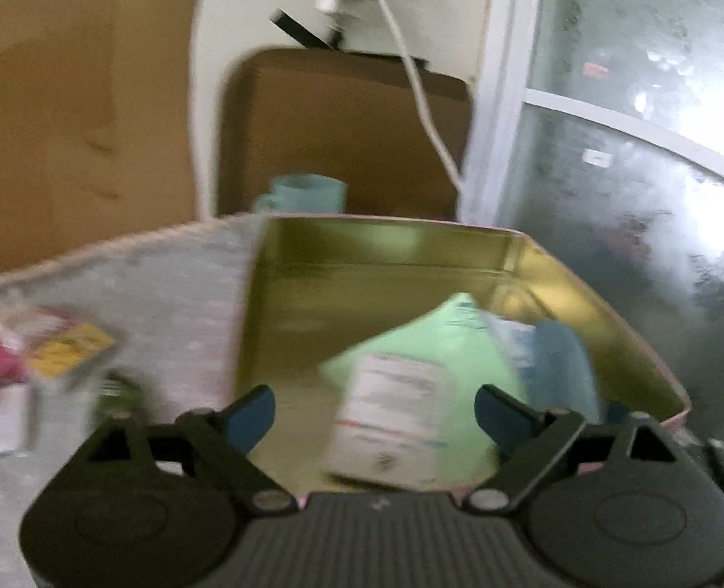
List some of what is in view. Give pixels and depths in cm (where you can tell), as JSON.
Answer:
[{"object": "blue soft pack", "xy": [562, 365]}, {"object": "yellow packet", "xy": [69, 354], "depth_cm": 23.0}, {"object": "teal cup", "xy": [306, 195], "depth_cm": 37.5}, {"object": "frosted window", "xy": [642, 163]}, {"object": "dotted tablecloth", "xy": [163, 292], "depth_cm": 34.4}, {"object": "light green soft pack", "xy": [450, 341], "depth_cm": 29.5}]

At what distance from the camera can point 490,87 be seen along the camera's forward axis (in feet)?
1.48

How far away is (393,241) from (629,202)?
284mm

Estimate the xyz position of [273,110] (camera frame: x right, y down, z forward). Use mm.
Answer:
(-95, -193, 347)

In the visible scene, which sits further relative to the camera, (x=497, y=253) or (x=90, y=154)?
(x=497, y=253)

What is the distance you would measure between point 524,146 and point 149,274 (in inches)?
20.00

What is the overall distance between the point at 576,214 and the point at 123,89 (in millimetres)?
542

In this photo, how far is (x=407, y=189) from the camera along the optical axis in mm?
485

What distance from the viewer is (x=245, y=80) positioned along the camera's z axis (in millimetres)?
318

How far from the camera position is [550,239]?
1.479 feet

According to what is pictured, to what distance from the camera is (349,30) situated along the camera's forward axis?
13.78 inches

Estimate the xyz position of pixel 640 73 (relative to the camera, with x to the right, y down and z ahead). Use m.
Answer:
(0.310, -0.255, 0.268)

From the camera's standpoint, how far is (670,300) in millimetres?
305

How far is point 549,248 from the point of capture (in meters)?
0.46

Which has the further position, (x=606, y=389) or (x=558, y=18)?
(x=558, y=18)

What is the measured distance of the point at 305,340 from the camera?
312mm

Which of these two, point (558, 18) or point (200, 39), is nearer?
point (200, 39)

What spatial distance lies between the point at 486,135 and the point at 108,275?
534 millimetres
